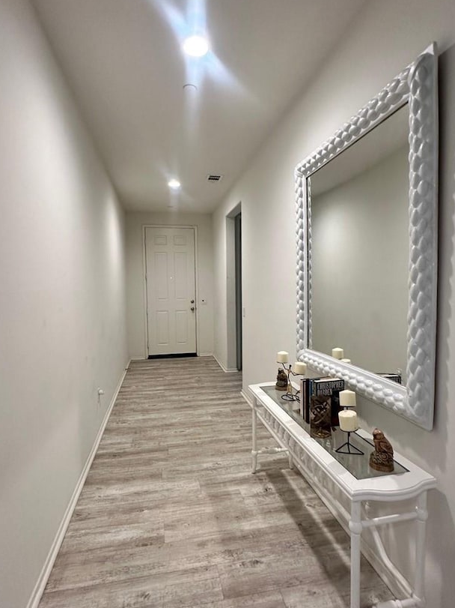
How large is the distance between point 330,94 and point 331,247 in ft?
2.80

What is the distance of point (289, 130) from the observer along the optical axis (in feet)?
8.13

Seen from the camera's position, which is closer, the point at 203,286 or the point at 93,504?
the point at 93,504

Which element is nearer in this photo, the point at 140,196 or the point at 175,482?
the point at 175,482

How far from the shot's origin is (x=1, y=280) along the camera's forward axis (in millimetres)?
1200

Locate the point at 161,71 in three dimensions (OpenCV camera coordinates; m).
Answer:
(-0.39, -1.38, 2.03)

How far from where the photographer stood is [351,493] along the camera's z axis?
1.16m

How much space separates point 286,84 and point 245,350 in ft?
8.50

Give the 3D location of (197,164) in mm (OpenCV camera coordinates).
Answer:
(-322, -1482, 3620)

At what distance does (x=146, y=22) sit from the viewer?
5.42ft

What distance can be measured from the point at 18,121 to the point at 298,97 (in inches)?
68.1

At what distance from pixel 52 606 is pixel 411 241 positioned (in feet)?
6.78

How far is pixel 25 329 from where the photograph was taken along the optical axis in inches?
55.3

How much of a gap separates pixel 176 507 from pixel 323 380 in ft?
3.93

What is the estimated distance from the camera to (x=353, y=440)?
1532mm

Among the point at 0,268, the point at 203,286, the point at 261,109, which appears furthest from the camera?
the point at 203,286

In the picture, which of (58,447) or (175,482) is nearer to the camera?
(58,447)

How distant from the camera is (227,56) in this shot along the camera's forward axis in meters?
1.90

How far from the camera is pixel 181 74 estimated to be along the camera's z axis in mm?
2058

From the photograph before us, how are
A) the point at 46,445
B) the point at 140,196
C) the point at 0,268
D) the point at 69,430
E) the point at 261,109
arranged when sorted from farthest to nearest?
the point at 140,196 → the point at 261,109 → the point at 69,430 → the point at 46,445 → the point at 0,268

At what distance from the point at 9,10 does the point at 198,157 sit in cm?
217

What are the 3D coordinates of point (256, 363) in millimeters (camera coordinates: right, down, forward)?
(300, 617, 3477)

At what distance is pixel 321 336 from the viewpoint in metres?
2.04
